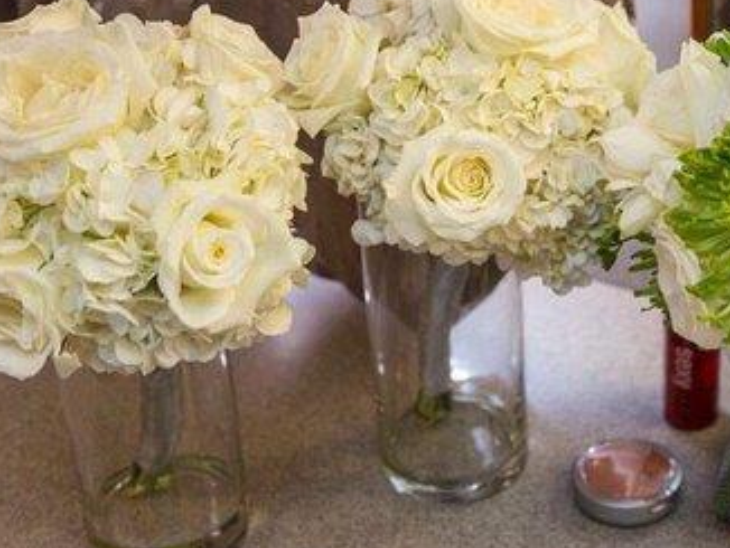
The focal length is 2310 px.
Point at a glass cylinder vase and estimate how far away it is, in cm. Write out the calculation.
Position in the image: (446, 374)
Edge pixels: (428, 256), (466, 499)
Span in pixels = √((466 − 428)² + (499 − 256)²) = 246 px
Physical span ≈ 13.9 cm
Depth = focal length × physical span / span in pixels = 2310 × 13.9 / 246 = 130.5 cm
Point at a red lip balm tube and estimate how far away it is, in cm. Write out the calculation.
Position in the image: (688, 383)
Edge pixels: (670, 327), (695, 430)
Span in pixels = √((695 − 670)² + (430 − 327)²) = 106 px
Physical span ≈ 6.1 cm
Depth = focal length × physical span / span in pixels = 2310 × 6.1 / 106 = 132.9 cm
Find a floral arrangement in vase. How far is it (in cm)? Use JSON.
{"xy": [124, 251], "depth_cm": 106.5}
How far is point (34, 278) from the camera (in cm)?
107.1
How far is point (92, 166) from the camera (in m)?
1.067
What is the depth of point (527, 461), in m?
1.319
